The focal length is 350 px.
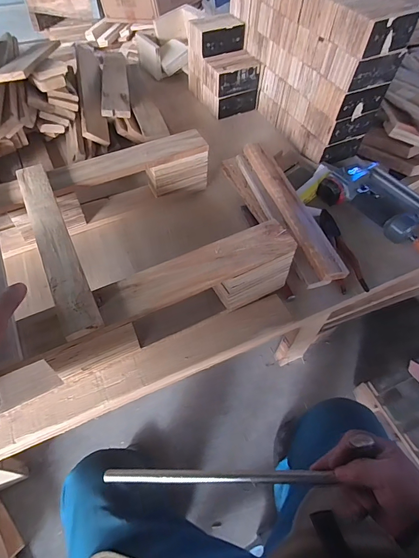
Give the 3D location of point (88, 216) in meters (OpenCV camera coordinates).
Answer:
(-0.249, -0.128, 0.698)

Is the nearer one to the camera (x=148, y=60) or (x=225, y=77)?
(x=225, y=77)

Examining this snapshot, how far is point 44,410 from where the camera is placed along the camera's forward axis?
497mm

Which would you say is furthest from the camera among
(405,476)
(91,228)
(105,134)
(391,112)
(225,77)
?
(391,112)

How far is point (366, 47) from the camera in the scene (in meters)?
0.617

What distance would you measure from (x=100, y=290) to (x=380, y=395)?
93.5cm

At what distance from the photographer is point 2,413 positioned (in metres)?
0.485

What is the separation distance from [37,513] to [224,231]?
92.5 cm

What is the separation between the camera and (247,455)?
1055 millimetres

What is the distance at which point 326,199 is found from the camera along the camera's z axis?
2.465 feet

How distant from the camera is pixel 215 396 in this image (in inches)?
43.95

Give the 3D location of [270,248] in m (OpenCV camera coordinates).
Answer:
(0.091, -0.047, 0.529)

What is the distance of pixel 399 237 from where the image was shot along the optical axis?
686mm

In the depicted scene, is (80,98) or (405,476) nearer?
(405,476)

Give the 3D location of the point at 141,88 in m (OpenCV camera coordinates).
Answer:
(-0.186, -0.517, 0.913)

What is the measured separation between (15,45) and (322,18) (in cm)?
70.6

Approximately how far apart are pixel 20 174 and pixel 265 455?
0.975 m

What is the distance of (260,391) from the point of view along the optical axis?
1136 millimetres

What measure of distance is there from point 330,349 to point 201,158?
85.7 centimetres

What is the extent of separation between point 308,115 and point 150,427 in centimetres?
97.8

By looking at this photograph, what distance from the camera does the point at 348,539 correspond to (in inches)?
18.33

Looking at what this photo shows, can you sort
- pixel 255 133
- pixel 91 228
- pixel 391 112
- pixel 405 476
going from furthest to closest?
pixel 391 112
pixel 255 133
pixel 91 228
pixel 405 476
